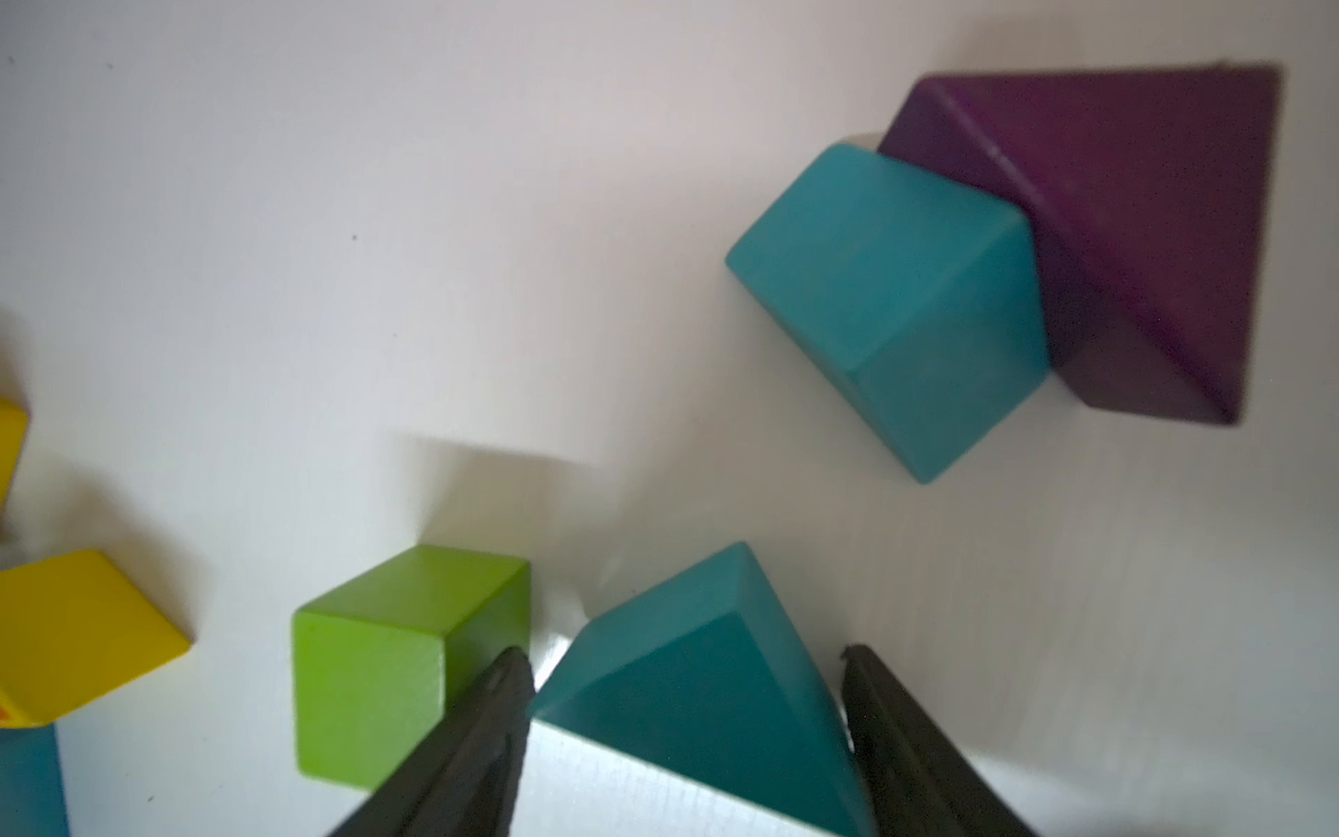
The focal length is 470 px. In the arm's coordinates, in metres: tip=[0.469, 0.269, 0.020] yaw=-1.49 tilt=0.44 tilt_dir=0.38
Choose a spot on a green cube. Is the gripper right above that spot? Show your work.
Green cube: pixel (405, 653)
Going straight down, the gripper lands at: (680, 678)
Offset right in the picture ~ -0.045 m
Offset up in the picture ~ 0.013 m
Picture right, in the arm's axes = (cos(yaw), sin(yaw)) = (cos(-1.49), sin(-1.49)) = (0.081, -0.997)
Picture up, in the arm's axes = (-sin(yaw), cos(yaw)) = (0.997, 0.081)
Move = offset right * picture right + offset up * picture up = -0.045 * (0.081, -0.997) + 0.013 * (0.997, 0.081) = (0.009, 0.046) m
Target = tip + move = (0.469, 0.269) + (0.009, 0.046) = (0.478, 0.315) m
Distance to move = sqrt(0.009**2 + 0.046**2) = 0.047 m
Lined up (within 0.02 m)? 0.047 >= 0.02, so no
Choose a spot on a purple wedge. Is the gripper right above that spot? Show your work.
Purple wedge: pixel (1130, 217)
Going straight down, the gripper lands at: (680, 678)
Offset right in the picture ~ 0.058 m
Offset up in the picture ~ 0.076 m
Picture right, in the arm's axes = (cos(yaw), sin(yaw)) = (cos(-1.49), sin(-1.49)) = (0.081, -0.997)
Picture up, in the arm's axes = (-sin(yaw), cos(yaw)) = (0.997, 0.081)
Move = offset right * picture right + offset up * picture up = 0.058 * (0.081, -0.997) + 0.076 * (0.997, 0.081) = (0.080, -0.052) m
Target = tip + move = (0.469, 0.269) + (0.080, -0.052) = (0.549, 0.217) m
Distance to move = sqrt(0.080**2 + (-0.052)**2) = 0.095 m
Lined up (within 0.02 m)? 0.095 >= 0.02, so no
